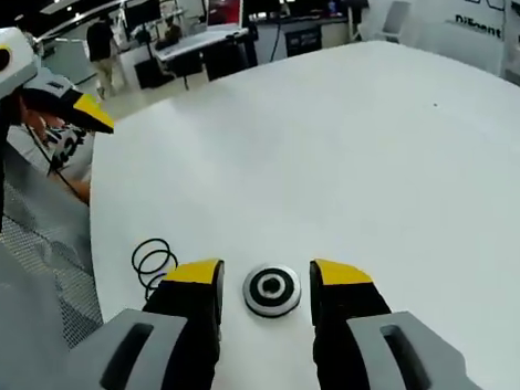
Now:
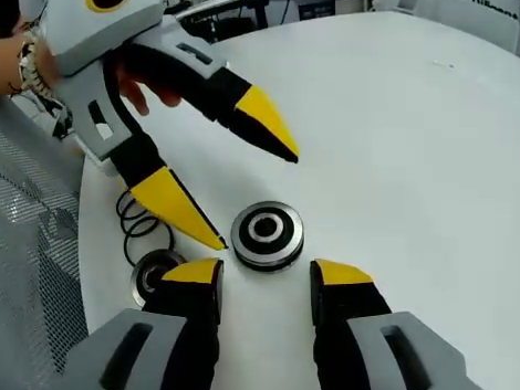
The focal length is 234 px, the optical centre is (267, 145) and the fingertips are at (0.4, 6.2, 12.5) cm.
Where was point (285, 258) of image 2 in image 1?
[287, 309]
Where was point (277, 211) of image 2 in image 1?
[280, 272]
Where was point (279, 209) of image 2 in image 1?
[282, 270]
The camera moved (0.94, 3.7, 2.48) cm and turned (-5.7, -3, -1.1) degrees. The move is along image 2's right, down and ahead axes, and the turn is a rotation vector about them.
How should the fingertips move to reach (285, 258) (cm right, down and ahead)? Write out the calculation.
Match in image 1: (287, 309)
Lens distortion: too large to triangulate
Depth: about 11.5 cm
Right of the camera: about 1.0 cm
Down from the camera: about 6.1 cm
Offset = (right, down, depth) - fingertips = (1.0, 6.1, 11.5) - (0.4, 6.2, 12.5) = (0.6, -0.1, -1.0) cm
Would closing now pinch that exact spot? yes
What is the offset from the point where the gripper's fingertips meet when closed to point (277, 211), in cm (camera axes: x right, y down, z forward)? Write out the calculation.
Match in image 1: (280, 272)
Lens distortion: too large to triangulate
Depth: about 13.4 cm
Right of the camera = (x - centre x) * depth / focal length = (277 - 267) * 13.4 / 234 = 0.6 cm
Down from the camera = (y - centre y) * depth / focal length = (211 - 145) * 13.4 / 234 = 3.8 cm
Offset = (right, down, depth) - fingertips = (0.6, 3.8, 13.4) - (0.4, 6.2, 12.5) = (0.2, -2.4, 0.9) cm
Would closing now pinch that exact spot? no
